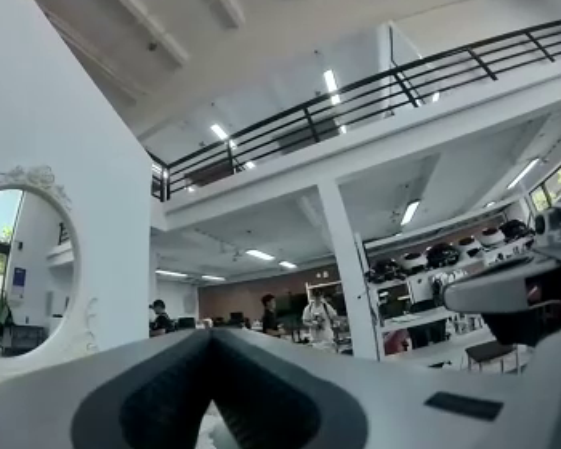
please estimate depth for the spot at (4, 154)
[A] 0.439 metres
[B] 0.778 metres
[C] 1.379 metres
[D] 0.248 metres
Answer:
[A] 0.439 metres
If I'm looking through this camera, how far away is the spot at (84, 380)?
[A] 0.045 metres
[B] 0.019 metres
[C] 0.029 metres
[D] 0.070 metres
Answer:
[A] 0.045 metres
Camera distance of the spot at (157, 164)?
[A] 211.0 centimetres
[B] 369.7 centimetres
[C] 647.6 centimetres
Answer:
[B] 369.7 centimetres
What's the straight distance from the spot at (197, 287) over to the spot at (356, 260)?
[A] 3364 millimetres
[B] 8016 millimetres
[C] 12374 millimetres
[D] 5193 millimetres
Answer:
[D] 5193 millimetres
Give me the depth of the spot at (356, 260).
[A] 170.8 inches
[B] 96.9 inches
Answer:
[B] 96.9 inches
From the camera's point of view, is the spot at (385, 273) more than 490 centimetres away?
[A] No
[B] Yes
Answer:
[A] No
